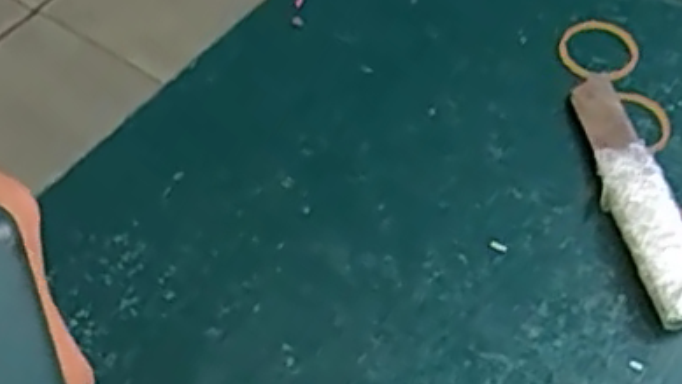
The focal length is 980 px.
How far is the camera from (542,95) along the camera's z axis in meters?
0.352

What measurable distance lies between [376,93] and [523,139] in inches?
2.21

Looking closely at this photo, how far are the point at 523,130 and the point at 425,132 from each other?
35mm

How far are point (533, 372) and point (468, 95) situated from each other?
115mm

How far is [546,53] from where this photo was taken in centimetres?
36.7

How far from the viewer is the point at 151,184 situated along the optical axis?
32.9 cm

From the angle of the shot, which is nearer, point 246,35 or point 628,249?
point 628,249

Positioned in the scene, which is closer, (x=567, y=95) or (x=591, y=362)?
(x=591, y=362)

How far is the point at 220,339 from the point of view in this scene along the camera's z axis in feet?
0.948

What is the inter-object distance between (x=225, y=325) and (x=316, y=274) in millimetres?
33

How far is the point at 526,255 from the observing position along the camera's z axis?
0.307 m

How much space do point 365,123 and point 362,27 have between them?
1.95 inches

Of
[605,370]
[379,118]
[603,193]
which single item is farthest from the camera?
[379,118]

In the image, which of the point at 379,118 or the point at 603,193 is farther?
the point at 379,118

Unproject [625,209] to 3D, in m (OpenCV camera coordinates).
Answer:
(0.090, 0.005, 0.306)

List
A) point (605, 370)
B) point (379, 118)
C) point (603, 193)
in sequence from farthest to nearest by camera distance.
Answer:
1. point (379, 118)
2. point (603, 193)
3. point (605, 370)

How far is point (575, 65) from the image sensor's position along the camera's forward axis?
0.360 metres

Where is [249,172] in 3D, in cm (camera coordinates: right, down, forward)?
(-3.0, -0.6, 33.2)

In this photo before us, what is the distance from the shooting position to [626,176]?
31.5cm

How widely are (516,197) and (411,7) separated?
3.92 inches

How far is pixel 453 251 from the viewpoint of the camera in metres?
0.309

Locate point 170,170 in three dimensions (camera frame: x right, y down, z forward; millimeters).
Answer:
(-56, -7, 332)

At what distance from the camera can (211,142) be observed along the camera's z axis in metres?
0.341
